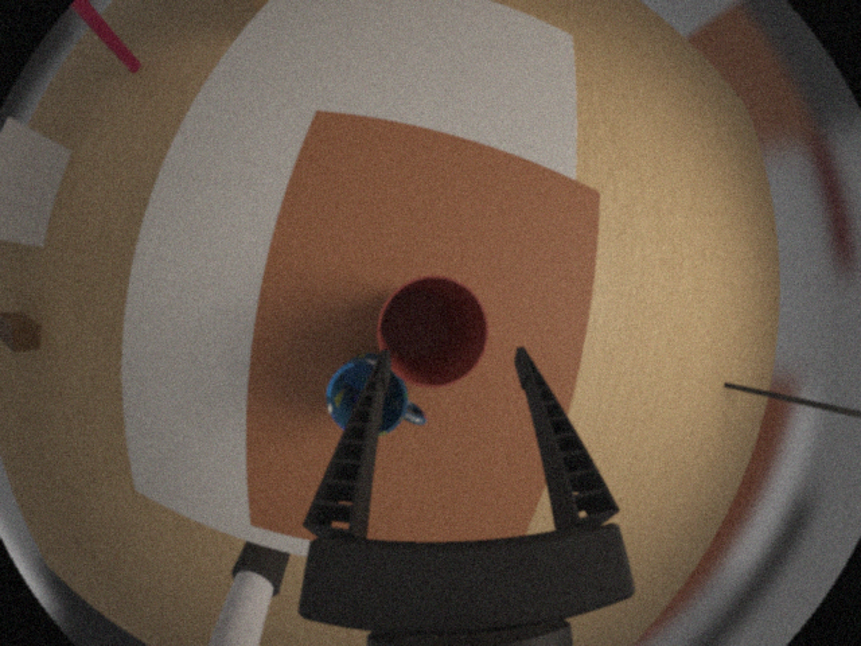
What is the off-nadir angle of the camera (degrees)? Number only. 10
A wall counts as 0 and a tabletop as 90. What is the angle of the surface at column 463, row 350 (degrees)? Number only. 0
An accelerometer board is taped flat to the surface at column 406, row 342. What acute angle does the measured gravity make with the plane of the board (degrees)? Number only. 90
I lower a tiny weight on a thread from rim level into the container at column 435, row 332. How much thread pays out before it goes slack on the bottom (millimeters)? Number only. 128
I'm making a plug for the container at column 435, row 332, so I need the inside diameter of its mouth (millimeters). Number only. 82
